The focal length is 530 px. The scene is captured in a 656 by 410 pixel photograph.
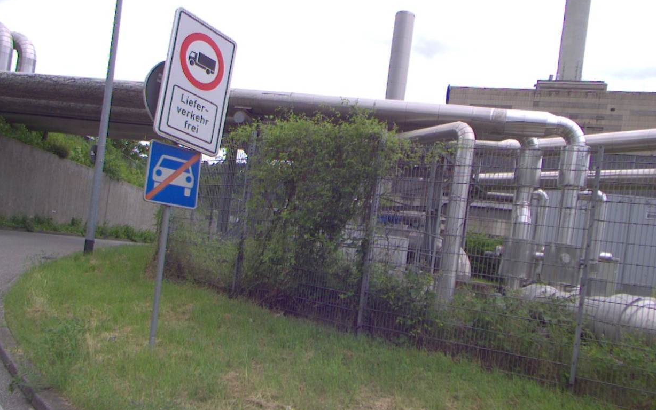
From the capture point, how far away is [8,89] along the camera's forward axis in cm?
1991

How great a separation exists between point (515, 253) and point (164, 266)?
1014 cm

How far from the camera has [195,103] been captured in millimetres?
5692

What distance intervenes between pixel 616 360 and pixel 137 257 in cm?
1032

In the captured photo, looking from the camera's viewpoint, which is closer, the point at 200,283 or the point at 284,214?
the point at 284,214

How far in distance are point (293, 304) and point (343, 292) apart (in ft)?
2.98

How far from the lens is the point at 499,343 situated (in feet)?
19.2

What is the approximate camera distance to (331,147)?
703 centimetres

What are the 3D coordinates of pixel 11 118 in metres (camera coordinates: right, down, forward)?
(-15.45, -4.02, 26.41)

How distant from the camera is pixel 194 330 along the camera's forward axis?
6.44 meters

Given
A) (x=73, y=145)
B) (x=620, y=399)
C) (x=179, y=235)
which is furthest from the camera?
(x=73, y=145)

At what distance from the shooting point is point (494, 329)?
6.00 meters

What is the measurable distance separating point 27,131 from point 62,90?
31.6 feet

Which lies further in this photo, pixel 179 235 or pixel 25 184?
pixel 25 184

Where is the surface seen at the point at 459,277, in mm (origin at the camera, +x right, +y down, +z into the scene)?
(4253, 2256, 16878)

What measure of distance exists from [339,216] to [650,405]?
13.2ft

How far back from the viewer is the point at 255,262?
7998mm

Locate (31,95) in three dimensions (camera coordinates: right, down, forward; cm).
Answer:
(-1125, -397, 2058)

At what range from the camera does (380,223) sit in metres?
6.43

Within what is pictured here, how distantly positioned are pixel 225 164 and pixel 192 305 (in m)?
2.48

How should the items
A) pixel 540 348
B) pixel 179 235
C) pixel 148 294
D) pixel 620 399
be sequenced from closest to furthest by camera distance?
pixel 620 399, pixel 540 348, pixel 148 294, pixel 179 235

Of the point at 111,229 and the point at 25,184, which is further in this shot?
the point at 111,229

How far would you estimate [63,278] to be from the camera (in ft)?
31.9
